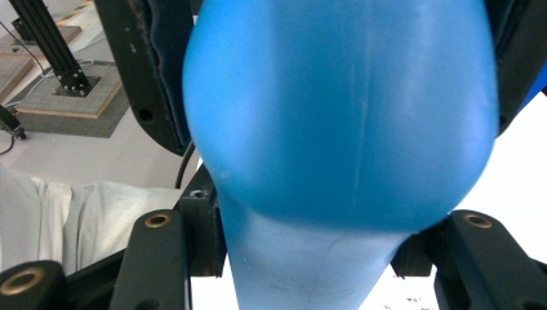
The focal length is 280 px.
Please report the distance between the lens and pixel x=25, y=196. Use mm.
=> 399 millimeters
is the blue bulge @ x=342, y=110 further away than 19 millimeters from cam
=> yep
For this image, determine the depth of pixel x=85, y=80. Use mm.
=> 1533 millimeters
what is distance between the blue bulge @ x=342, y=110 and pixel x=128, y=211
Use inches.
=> 19.2 inches
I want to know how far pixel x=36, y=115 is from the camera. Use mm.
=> 1425 millimeters
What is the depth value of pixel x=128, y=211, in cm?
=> 45.2 centimeters
